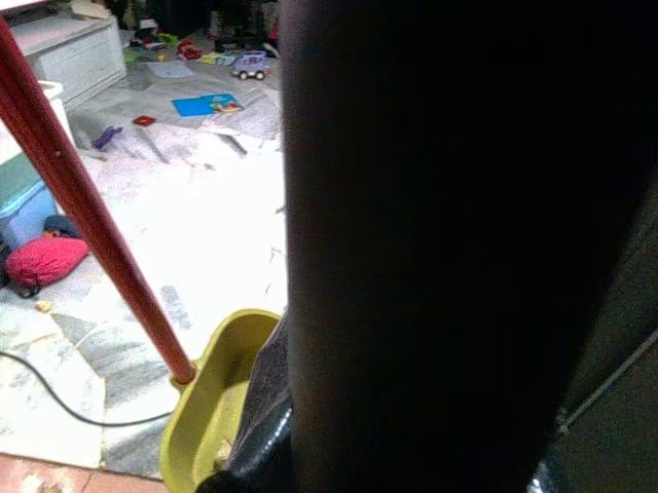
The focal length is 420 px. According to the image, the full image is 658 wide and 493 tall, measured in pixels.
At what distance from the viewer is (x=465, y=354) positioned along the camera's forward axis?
6.3 centimetres

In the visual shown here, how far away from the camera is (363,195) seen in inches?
2.40

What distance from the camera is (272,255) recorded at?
121.1cm

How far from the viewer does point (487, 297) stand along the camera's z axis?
0.06 metres

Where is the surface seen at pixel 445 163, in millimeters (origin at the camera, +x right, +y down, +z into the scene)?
(17, -11, 59)

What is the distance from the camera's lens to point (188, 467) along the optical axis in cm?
50.9

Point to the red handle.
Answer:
(83, 216)

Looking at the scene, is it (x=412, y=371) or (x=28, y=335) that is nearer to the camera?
(x=412, y=371)

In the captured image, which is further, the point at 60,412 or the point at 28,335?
the point at 28,335

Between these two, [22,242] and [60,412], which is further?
[22,242]

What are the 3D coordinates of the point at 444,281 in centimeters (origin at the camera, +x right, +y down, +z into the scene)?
(1.8, 0.6, 6.2)

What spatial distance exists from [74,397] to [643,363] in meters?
0.95

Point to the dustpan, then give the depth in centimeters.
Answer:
[211,421], 57.2 centimeters

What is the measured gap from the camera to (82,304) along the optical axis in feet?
3.33

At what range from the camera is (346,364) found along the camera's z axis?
0.07m

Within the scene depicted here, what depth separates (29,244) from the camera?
1.06m

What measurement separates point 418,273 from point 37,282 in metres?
1.19
